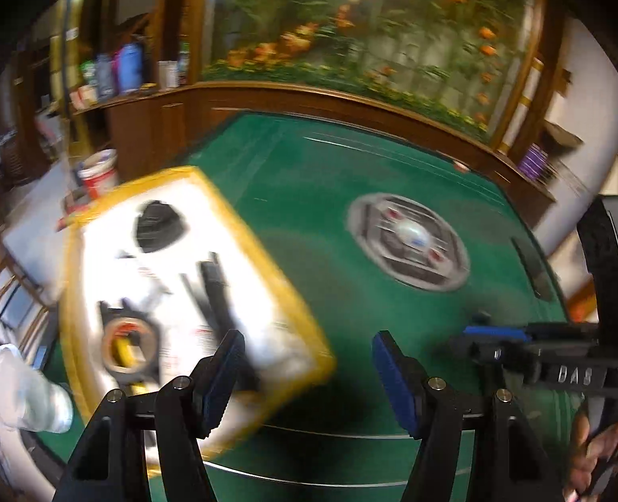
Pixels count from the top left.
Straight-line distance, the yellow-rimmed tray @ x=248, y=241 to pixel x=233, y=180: nineteen centimetres.
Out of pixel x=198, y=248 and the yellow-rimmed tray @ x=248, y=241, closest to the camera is the yellow-rimmed tray @ x=248, y=241.
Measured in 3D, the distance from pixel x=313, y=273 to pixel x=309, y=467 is nineteen centimetres.
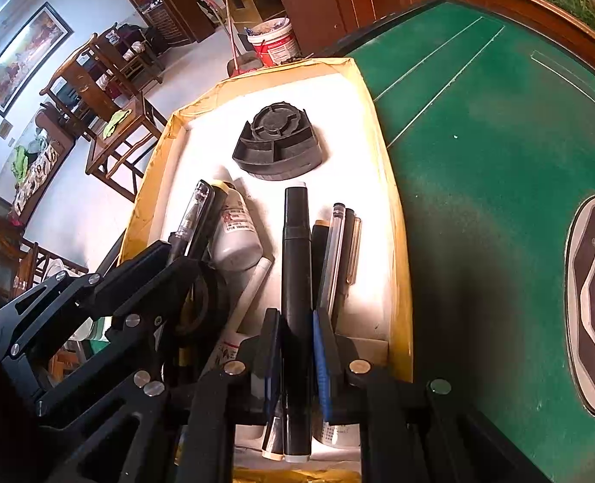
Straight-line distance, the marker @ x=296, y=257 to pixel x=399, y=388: eight centimetres.
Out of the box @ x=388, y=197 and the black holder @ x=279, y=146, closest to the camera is the box.
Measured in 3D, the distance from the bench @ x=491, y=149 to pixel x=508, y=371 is seventeen centimetres.
